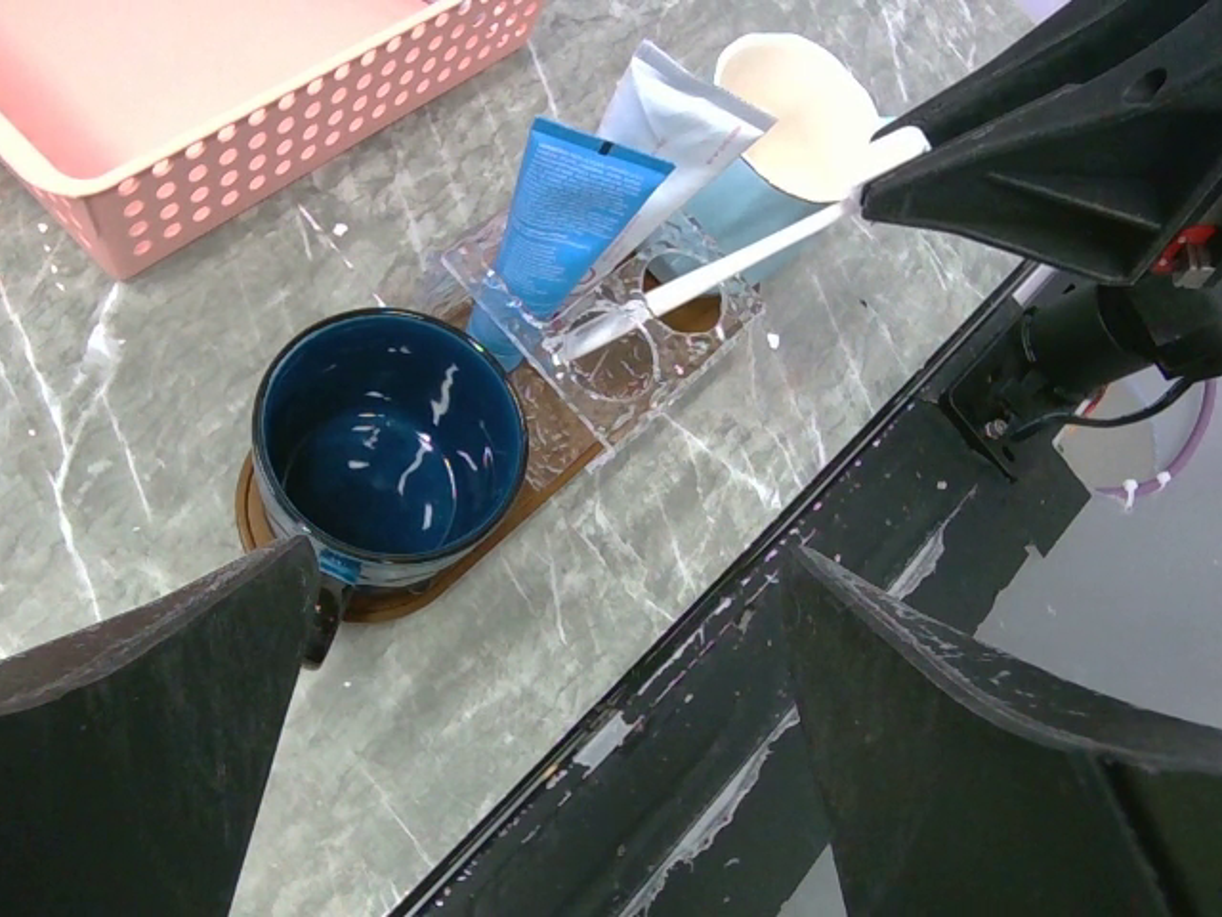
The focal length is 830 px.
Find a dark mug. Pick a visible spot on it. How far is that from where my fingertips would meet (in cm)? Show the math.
Where the fingertips would meet: at (544, 561), depth ≈ 14.9 cm
Dark mug: at (392, 444), depth ≈ 34.1 cm
Ahead = object depth − fingertip depth = 34.1 − 14.9 = 19.2 cm
Right of the fingertips ≈ -7.1 cm
Down from the fingertips ≈ -2.6 cm
Straight-line distance = √(ahead² + right² + down²) = √(19.2² + (-7.1)² + (-2.6)²) = 20.6 cm
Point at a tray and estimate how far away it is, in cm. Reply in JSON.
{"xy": [155, 106], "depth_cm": 39.2}
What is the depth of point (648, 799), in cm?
37.3
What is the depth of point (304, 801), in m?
0.329
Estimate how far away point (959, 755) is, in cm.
7.9
